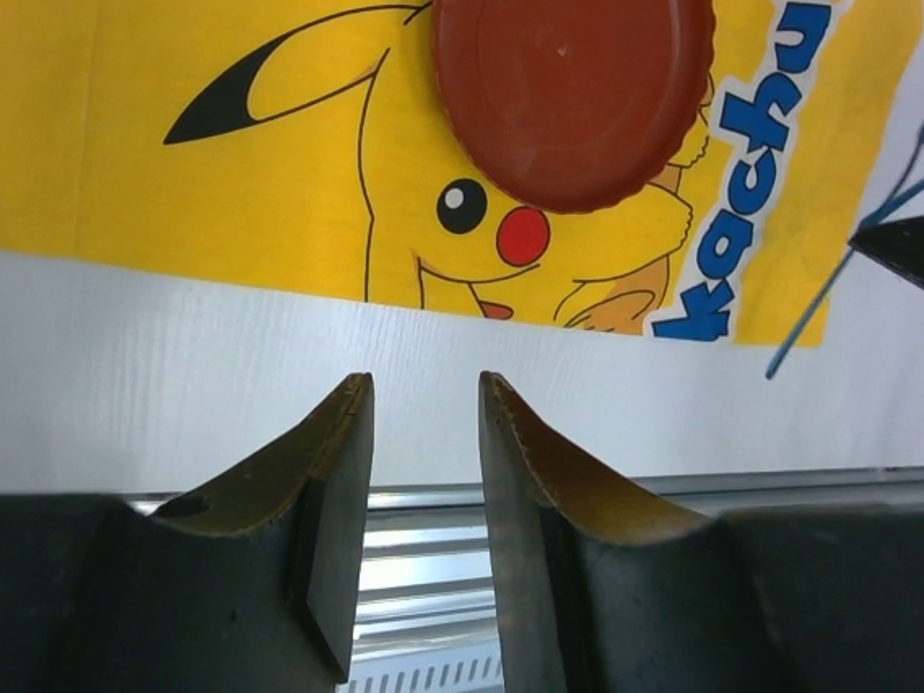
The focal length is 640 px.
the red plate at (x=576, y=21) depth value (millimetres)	337
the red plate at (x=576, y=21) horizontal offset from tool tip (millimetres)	right by 80
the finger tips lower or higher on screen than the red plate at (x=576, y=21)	lower
